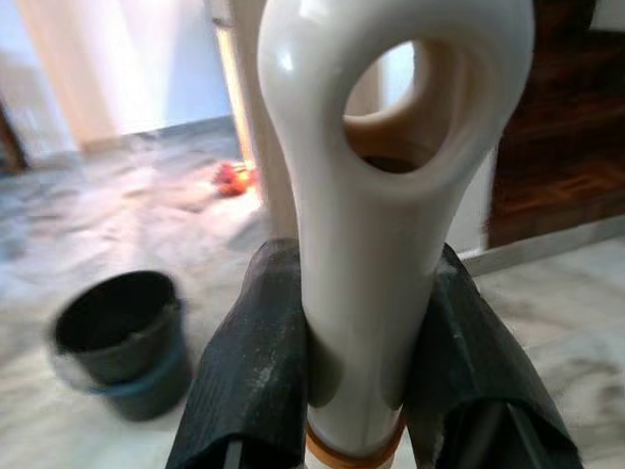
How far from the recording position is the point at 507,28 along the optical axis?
0.066 m

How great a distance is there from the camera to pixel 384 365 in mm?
68

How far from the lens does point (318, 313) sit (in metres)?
0.064

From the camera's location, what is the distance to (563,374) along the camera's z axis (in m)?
0.948

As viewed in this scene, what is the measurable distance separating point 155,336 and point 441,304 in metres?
0.922

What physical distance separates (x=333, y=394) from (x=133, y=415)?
3.516 feet

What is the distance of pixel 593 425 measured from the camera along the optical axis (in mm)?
860

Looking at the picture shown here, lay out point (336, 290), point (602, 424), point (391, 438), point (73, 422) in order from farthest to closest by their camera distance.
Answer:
point (73, 422) > point (602, 424) > point (391, 438) > point (336, 290)

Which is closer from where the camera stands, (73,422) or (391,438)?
(391,438)

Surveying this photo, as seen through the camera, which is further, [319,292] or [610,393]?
[610,393]

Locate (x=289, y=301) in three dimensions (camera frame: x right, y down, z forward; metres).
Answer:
(-0.004, 0.011, 0.068)

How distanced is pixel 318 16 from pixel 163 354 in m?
0.967

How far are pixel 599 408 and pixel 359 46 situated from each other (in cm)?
109.7

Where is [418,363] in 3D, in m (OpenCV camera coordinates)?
(0.019, 0.023, 0.072)

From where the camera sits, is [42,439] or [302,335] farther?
[42,439]

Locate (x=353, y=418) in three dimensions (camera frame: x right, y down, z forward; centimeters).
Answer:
(0.8, 3.4, 7.7)

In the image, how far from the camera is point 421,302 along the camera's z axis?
0.209ft

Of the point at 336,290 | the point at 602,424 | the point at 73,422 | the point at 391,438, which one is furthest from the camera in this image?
the point at 73,422

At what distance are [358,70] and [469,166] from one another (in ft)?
0.083

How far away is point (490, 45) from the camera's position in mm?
67

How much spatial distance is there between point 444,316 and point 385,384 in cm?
1.6

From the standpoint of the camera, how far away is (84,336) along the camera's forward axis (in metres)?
0.999

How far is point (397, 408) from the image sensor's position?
80 mm
